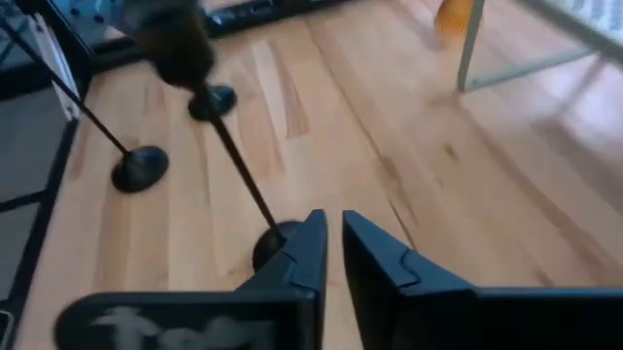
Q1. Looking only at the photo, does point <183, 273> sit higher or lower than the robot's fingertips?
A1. Lower.

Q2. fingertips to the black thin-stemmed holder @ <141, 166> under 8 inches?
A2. Nope.

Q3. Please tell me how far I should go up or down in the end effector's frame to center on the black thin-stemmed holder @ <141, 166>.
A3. Down: 2.5 inches.

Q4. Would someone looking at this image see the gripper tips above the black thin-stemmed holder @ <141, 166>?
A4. Nope.

